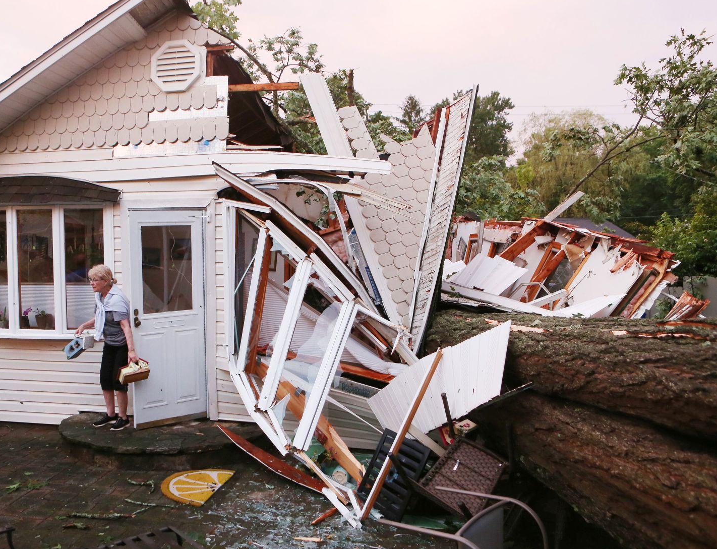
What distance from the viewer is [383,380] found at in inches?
191

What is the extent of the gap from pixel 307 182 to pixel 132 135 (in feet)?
7.30

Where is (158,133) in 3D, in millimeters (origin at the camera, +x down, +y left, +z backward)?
(-1512, 2151, -5432)

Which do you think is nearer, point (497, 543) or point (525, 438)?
point (497, 543)

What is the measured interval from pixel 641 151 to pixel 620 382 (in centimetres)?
2953

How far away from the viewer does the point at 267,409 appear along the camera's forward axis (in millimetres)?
4363

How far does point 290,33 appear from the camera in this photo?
14.4m

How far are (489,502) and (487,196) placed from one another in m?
8.51

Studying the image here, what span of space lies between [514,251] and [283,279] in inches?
208

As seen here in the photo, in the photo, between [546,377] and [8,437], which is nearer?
[546,377]

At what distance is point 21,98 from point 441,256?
189 inches

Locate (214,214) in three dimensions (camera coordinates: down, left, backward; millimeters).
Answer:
(-628, 1496, -5248)

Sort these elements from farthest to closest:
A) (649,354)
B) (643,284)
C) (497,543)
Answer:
(643,284)
(649,354)
(497,543)

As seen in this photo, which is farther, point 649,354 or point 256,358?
point 256,358

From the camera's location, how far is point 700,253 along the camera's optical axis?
14021mm

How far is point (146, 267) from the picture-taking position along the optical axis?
5001mm

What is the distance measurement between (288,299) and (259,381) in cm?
110

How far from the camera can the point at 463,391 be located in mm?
3778

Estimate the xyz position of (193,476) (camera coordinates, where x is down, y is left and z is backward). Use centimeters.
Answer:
(178, 145, -442)

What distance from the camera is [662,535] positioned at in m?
2.47

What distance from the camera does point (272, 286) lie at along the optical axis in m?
5.13

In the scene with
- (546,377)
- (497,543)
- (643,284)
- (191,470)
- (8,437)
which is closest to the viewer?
(497,543)

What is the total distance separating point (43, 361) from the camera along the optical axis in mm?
5629
